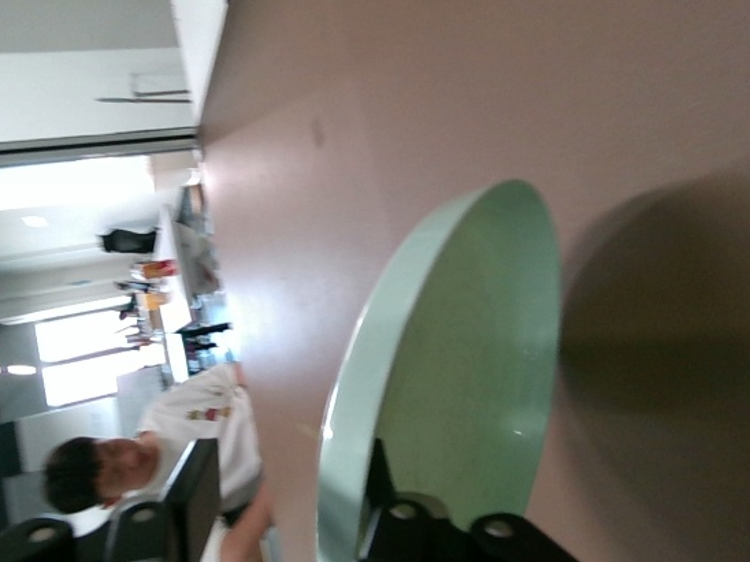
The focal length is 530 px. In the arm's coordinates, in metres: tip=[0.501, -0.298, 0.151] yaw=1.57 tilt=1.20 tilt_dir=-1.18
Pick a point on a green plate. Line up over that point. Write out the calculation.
Green plate: pixel (445, 376)
Spot straight below the gripper: (633, 348)
Offset right in the picture ≈ -0.023 m
Offset up in the picture ≈ -0.006 m
Picture right, in the arm's axes = (cos(yaw), sin(yaw)) = (cos(1.57), sin(1.57)) = (0.001, 1.000)
Picture up, in the arm's axes = (-sin(yaw), cos(yaw)) = (-1.000, 0.001)
Move = offset right × picture right + offset up × picture up = -0.023 × (0.001, 1.000) + (-0.006) × (-1.000, 0.001) = (0.006, -0.023) m
Goal = tip + move = (0.501, -0.298) + (0.006, -0.023) = (0.507, -0.321) m
Distance to move = √(0.006² + (-0.023)²) = 0.024 m
Already lined up (within 0.02 m)? 0.024 ≥ 0.02, so no
